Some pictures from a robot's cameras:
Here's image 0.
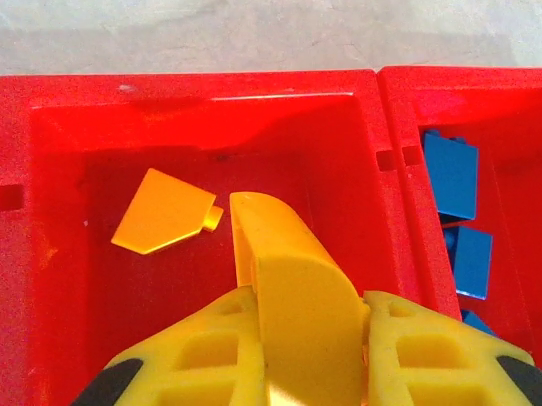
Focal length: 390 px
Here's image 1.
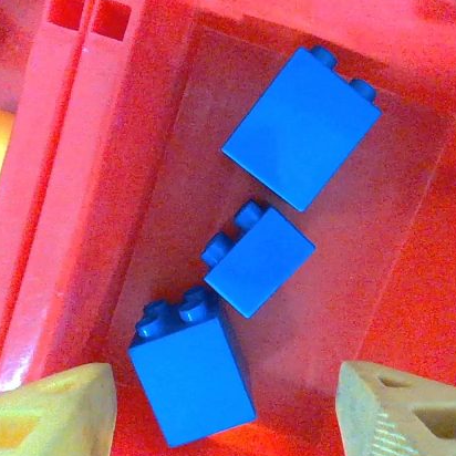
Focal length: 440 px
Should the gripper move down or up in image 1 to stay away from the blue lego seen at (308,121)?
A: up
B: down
B
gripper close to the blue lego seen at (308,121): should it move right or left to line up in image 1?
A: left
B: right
B
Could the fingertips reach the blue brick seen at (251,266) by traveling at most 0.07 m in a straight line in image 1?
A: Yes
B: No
A
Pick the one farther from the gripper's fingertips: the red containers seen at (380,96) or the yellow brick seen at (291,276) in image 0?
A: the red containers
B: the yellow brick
A
